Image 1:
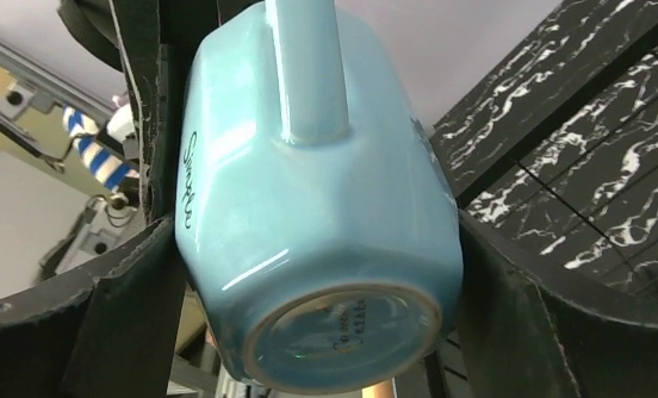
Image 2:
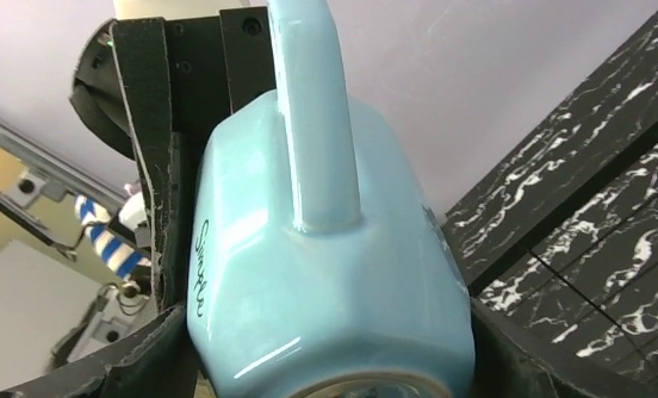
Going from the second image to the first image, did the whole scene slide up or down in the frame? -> Up.
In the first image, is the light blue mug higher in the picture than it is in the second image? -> Yes.
